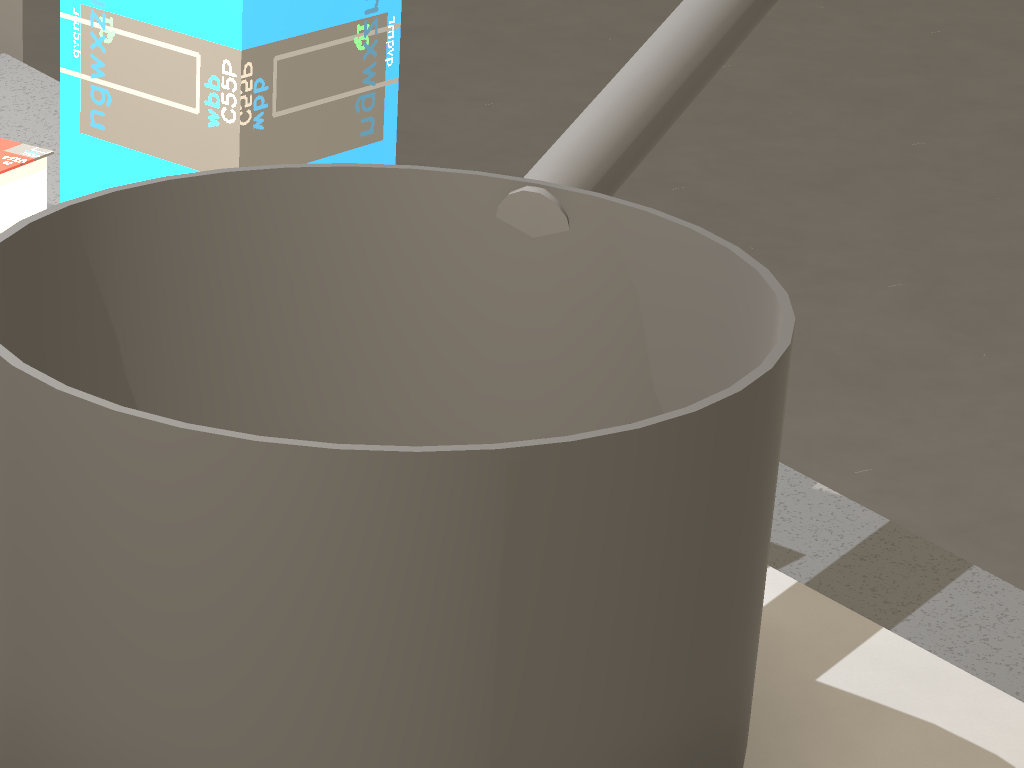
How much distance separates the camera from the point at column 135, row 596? 75.2 centimetres
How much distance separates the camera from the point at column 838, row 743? 85.8 centimetres
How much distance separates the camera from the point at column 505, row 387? 92.1 centimetres
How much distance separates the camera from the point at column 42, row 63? 377.9 centimetres
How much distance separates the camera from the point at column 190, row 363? 90.9 centimetres
